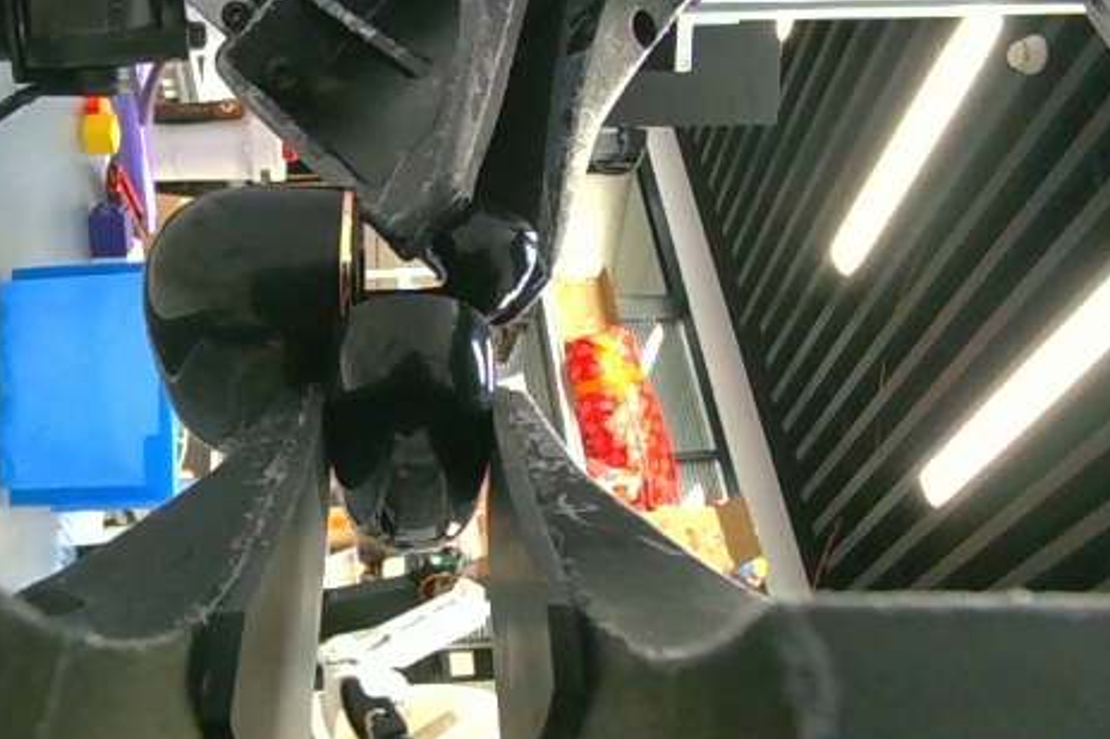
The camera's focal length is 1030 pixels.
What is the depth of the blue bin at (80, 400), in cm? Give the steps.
Physical size ≈ 15.0 cm
Edges: (78, 265), (86, 507)
Size in pixels = √((86 - 78)² + (507 - 265)²) = 242 px
Depth = focal length × physical size / size in pixels = 1030 × 15.0 / 242 = 63.8 cm
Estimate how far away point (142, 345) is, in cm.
63.0
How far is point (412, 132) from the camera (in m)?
0.177
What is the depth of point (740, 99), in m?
1.091
